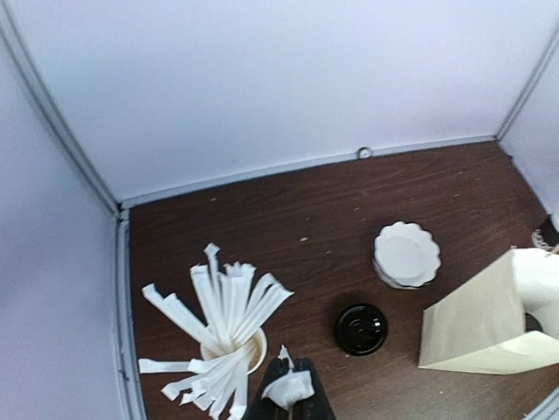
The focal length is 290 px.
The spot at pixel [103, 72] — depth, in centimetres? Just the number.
38.0
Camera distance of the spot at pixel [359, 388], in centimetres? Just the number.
42.8
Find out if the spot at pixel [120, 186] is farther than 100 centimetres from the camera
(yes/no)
No.
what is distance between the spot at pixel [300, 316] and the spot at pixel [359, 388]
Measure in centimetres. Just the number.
16.5
